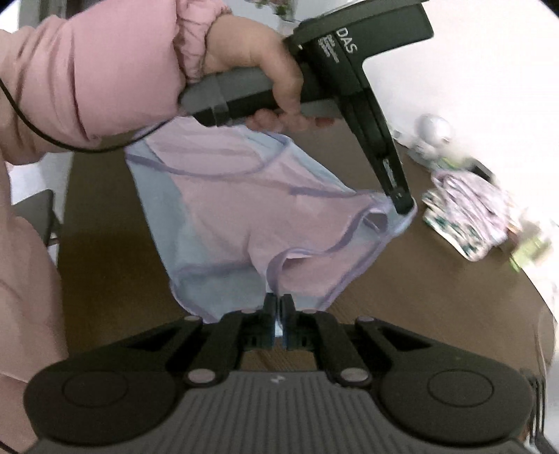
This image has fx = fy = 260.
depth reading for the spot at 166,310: 22 cm.
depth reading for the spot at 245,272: 26 cm.
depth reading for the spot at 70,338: 17 cm.
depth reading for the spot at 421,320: 26 cm.
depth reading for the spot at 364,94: 12 cm.
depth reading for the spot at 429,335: 25 cm.
